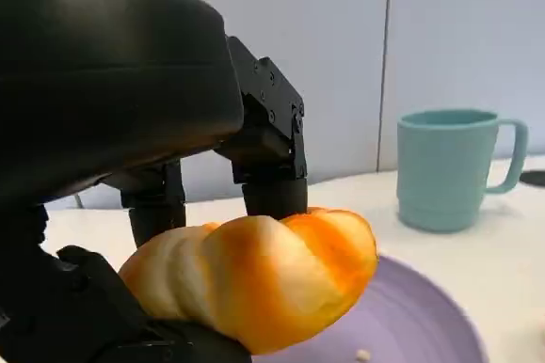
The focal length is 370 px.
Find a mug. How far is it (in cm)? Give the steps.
Pixel: (445, 145)
Edge pixels: (398, 169), (521, 171)
Apparent span = √((521 − 398)² + (171 − 169)²) = 123 px
Physical span ≈ 10.5 cm
Distance = focal length × physical span / apparent span = 370 × 10.5 / 123 = 31.6 cm
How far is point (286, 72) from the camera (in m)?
0.42
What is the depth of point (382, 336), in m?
0.22
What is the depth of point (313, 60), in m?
0.42
